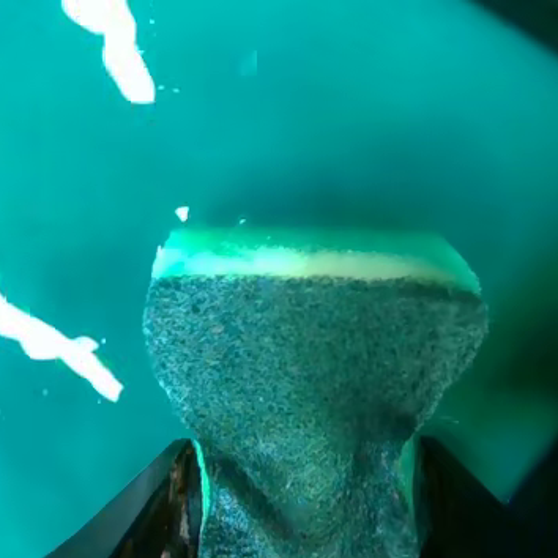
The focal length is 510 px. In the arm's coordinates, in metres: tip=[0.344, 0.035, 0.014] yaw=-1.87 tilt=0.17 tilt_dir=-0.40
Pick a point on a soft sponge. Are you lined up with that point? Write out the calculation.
Soft sponge: pixel (317, 363)
Where the gripper would land: (304, 465)
Offset right in the image ≈ 0.002 m
Offset up in the image ≈ 0.024 m
Image right, in the arm's axes = (cos(yaw), sin(yaw)) = (cos(-1.87), sin(-1.87)) = (-0.295, -0.956)
Image up, in the arm's axes = (-sin(yaw), cos(yaw)) = (0.956, -0.295)
Move = offset right · image right + offset up · image up = 0.002 · (-0.295, -0.956) + 0.024 · (0.956, -0.295) = (0.022, -0.009) m
Goal = tip + move = (0.344, 0.035) + (0.022, -0.009) = (0.366, 0.026) m
Distance to move = √(0.022² + (-0.009)²) = 0.024 m
Lined up (within 0.02 m)? 0.024 ≥ 0.02, so no
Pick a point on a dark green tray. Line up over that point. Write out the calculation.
Dark green tray: pixel (465, 128)
Where the gripper would land: (304, 465)
Offset right in the image ≈ 0.032 m
Offset up in the image ≈ 0.060 m
Image right, in the arm's axes = (cos(yaw), sin(yaw)) = (cos(-1.87), sin(-1.87)) = (-0.295, -0.956)
Image up, in the arm's axes = (-sin(yaw), cos(yaw)) = (0.956, -0.295)
Move = offset right · image right + offset up · image up = 0.032 · (-0.295, -0.956) + 0.060 · (0.956, -0.295) = (0.048, -0.048) m
Goal = tip + move = (0.344, 0.035) + (0.048, -0.048) = (0.392, -0.013) m
Distance to move = √(0.048² + (-0.048)²) = 0.068 m
Lined up already (within 0.02 m)? 0.068 ≥ 0.02, so no
